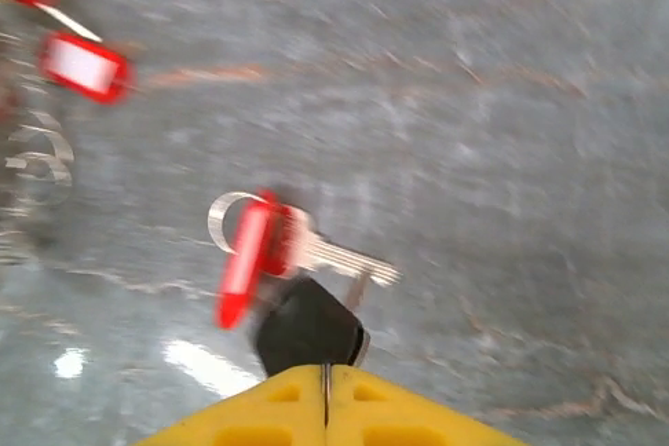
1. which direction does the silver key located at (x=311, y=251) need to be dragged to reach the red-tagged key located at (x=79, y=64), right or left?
Left.
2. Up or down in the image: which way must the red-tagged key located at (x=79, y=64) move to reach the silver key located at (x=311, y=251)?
Down.
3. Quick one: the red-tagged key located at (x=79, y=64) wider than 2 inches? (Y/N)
N.
